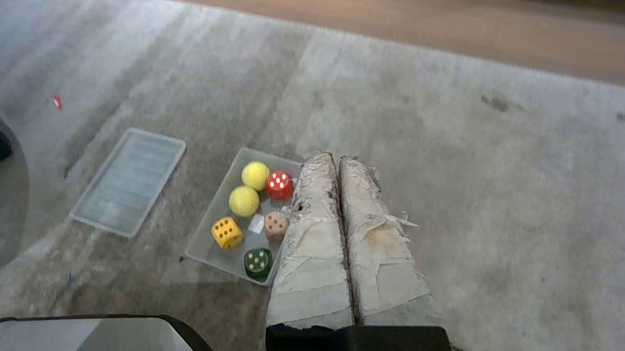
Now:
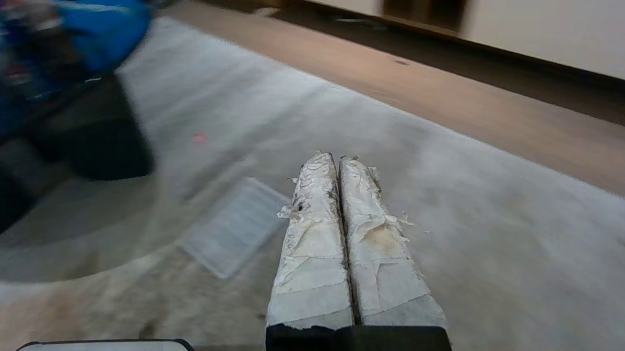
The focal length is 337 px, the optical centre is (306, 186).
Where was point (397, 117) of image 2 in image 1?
[270, 27]
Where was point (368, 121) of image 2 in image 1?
[242, 38]
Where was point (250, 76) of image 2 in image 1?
[98, 16]
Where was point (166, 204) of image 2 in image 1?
[43, 183]
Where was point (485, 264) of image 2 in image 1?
[375, 148]
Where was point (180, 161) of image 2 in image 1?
[44, 132]
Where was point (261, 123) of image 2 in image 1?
[127, 67]
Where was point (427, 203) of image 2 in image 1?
[316, 107]
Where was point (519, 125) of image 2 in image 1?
[387, 10]
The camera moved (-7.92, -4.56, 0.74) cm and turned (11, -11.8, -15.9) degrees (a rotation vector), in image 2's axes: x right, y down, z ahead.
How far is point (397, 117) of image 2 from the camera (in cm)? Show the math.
Match in image 1: (270, 27)
Lens distortion: small
Without the rotation = (270, 27) rotated by (-11, 11.8, 15.9) degrees = (373, 104)
Shift in x = 373 - 397 = -24 px
Pixels from centre = 373 - 306 = 67 px
Depth = (focal length * move right - pixels from centre * move ahead) / shift = (337 * (-7.92) - 67 * 0.74) / (-24) = (-2669.04 - 49.58) / (-24) = -2718.62 / (-24) = 113.3 cm
